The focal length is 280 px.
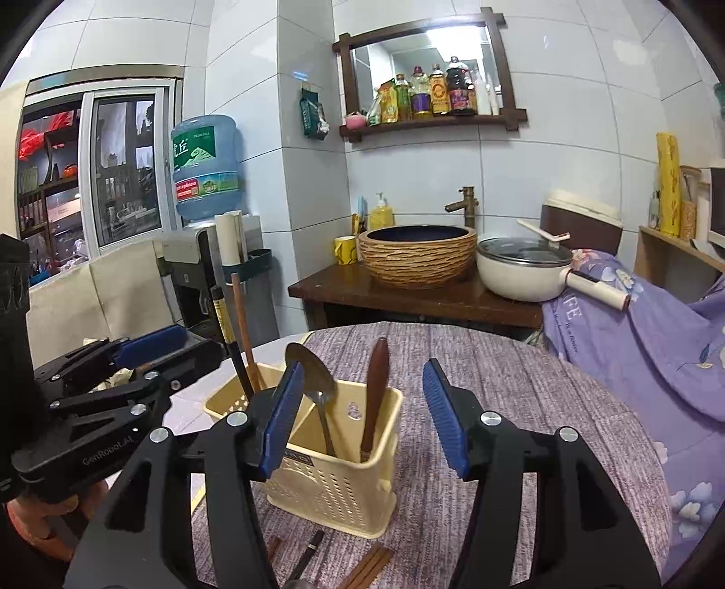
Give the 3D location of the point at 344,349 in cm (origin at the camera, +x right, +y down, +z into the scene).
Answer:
(-3.3, 10.7, 52.1)

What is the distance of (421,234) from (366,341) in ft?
1.990

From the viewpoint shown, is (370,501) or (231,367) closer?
(370,501)

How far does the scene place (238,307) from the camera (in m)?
0.224

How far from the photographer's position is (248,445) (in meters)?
0.070

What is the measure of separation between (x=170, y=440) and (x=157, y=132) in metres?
1.315

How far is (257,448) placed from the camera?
69 mm

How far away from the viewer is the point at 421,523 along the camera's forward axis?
0.199 metres

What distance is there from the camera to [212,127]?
0.733 m

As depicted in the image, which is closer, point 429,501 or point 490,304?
point 429,501

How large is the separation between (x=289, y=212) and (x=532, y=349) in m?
0.832

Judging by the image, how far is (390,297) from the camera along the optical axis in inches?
30.21

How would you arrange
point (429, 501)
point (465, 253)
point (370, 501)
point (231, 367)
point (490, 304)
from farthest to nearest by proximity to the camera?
point (465, 253)
point (490, 304)
point (231, 367)
point (429, 501)
point (370, 501)

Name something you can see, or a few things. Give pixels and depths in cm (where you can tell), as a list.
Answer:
- dark slender utensil [311,551]
- steel spoon [315,385]: 20.5 cm

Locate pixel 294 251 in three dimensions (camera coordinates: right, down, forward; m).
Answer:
(-0.240, -0.144, 0.961)

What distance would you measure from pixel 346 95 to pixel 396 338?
1.081 meters

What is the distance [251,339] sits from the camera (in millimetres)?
1017

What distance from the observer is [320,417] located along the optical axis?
21.0cm
